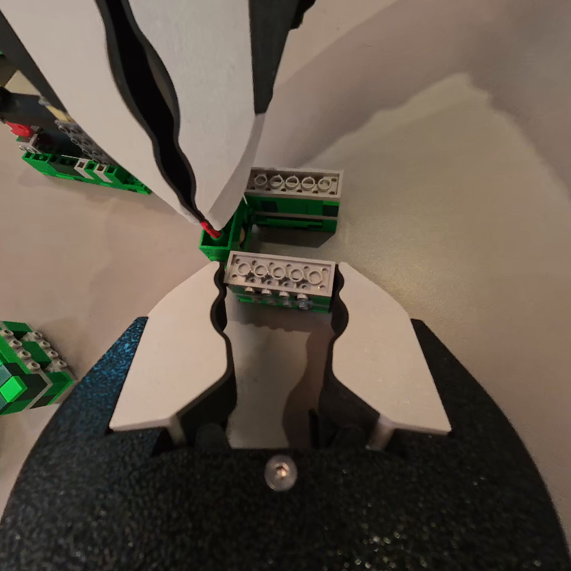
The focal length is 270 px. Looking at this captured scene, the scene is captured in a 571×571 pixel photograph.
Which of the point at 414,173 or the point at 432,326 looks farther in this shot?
the point at 414,173

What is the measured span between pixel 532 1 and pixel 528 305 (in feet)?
0.758

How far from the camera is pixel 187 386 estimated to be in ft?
0.224

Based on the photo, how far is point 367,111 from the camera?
0.186m

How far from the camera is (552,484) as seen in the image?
0.371 ft

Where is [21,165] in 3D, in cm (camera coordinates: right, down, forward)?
(-20.9, -9.5, 20.7)

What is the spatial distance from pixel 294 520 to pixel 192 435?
3.3 centimetres

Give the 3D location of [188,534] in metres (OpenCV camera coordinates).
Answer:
(-0.015, 0.039, 0.042)

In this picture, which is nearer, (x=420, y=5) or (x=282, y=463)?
(x=282, y=463)

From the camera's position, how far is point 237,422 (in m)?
0.133

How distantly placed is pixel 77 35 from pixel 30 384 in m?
0.137

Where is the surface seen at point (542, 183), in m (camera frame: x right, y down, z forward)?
(0.142, -0.057, 0.155)

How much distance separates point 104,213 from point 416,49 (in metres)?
0.251

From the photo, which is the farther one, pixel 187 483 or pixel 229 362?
pixel 229 362

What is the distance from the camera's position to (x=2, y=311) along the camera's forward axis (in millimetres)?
167

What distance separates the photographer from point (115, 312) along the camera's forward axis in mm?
159

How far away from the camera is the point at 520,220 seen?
15.0 cm

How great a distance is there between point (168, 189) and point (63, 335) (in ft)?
0.413

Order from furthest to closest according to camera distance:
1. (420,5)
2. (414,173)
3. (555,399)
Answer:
(420,5), (414,173), (555,399)

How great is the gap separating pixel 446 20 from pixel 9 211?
352mm

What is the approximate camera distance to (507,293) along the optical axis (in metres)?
0.138

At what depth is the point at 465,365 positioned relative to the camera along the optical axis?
0.130m

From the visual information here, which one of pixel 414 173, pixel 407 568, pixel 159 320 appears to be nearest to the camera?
pixel 407 568
